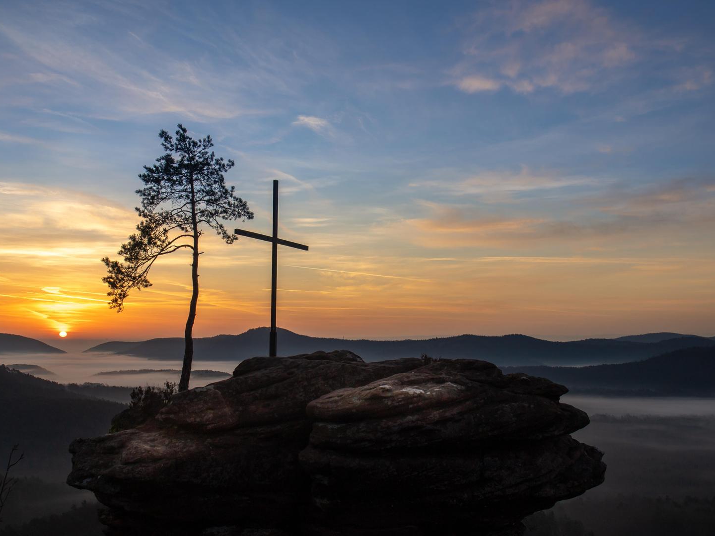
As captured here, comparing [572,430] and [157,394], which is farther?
[157,394]

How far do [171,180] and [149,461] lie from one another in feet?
68.4

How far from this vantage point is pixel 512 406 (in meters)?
18.8

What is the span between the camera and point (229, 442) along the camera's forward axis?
18924 millimetres

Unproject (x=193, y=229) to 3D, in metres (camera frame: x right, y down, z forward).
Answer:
(-10.84, -2.53, 33.34)

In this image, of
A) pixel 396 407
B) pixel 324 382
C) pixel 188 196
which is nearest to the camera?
pixel 396 407

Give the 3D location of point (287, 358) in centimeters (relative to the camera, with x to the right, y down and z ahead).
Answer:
(-315, 401, 2280)

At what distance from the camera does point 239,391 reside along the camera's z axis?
67.0 ft

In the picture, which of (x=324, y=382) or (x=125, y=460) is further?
(x=324, y=382)

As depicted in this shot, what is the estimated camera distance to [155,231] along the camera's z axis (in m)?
33.2

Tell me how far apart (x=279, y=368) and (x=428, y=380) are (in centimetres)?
628

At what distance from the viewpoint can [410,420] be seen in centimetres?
1748

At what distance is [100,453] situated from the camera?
18475mm

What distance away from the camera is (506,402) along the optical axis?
18.9 m

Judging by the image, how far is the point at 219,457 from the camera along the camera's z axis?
18.4m

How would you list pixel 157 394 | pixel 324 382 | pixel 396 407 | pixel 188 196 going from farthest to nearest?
pixel 188 196, pixel 157 394, pixel 324 382, pixel 396 407

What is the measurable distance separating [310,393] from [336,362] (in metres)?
2.23

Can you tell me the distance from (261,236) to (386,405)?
45.0ft

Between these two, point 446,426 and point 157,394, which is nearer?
point 446,426

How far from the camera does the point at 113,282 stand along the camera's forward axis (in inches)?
1279

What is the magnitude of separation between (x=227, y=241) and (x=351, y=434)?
20.0 meters

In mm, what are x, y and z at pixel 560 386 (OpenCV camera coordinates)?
(7964, 4670, 20983)

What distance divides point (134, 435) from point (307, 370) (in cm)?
711
